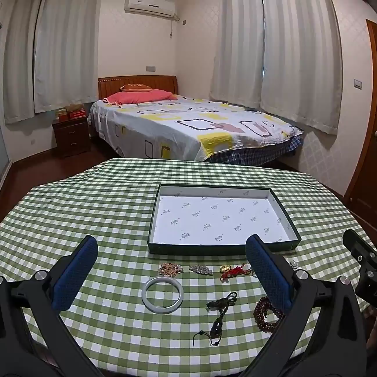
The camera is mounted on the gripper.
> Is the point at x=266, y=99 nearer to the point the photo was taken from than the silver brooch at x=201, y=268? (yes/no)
No
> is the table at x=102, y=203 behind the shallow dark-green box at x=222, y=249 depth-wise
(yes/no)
Yes
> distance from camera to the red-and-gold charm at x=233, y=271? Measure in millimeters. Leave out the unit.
295
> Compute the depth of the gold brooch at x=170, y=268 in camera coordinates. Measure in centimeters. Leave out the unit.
29.9
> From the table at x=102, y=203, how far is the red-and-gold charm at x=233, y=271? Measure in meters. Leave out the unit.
0.366
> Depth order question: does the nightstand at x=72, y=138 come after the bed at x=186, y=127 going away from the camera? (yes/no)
Yes
